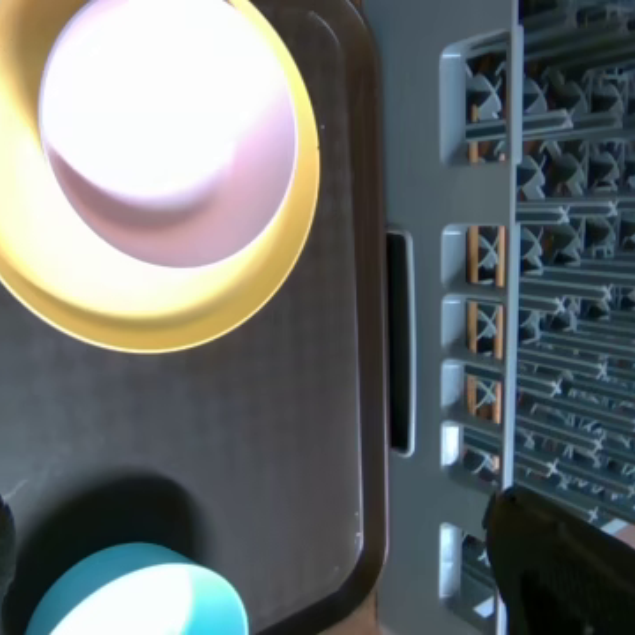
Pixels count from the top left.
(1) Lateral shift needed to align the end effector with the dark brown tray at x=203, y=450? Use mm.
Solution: Left 24 mm
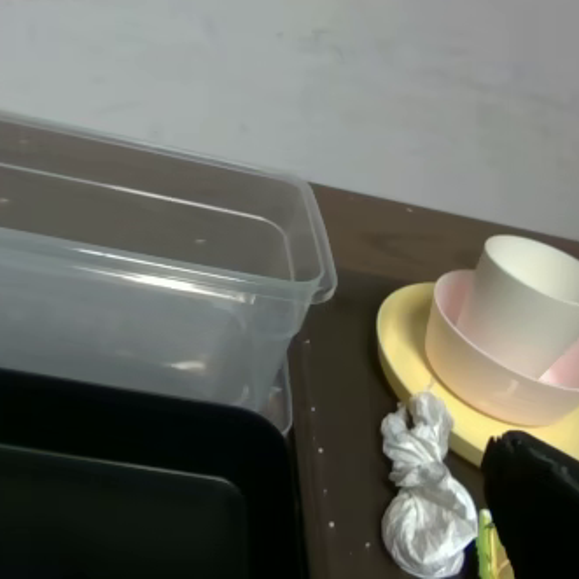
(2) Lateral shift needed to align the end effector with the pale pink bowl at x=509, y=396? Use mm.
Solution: Right 164 mm
